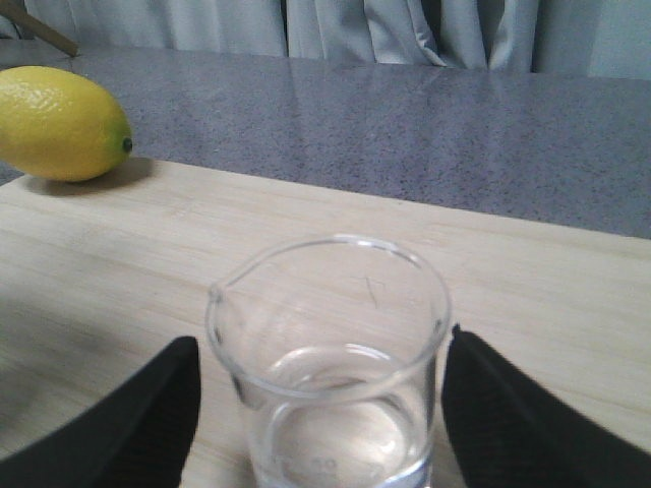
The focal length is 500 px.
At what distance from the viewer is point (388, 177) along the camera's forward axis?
31.8cm

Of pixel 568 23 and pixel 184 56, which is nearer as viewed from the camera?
pixel 568 23

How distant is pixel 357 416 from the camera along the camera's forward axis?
9.6 centimetres

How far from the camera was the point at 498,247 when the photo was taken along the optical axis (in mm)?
213

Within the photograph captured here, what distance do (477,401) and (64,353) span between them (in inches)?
5.67

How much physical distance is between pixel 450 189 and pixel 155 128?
262 mm

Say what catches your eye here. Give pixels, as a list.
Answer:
- beaker [331,356]

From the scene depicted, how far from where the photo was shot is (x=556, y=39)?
48.8 centimetres

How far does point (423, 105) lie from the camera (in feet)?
1.420

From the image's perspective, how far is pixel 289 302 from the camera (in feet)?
0.494

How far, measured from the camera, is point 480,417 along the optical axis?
96 mm

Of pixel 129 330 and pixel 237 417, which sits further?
pixel 129 330

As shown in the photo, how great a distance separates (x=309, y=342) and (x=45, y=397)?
0.085 m

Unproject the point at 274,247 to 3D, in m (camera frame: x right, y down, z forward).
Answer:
(-0.025, 0.007, 0.224)

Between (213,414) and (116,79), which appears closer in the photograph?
(213,414)

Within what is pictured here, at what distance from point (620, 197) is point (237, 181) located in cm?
21.4

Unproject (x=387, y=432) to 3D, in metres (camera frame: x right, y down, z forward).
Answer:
(0.011, 0.039, 0.099)

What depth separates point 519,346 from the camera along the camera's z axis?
164mm
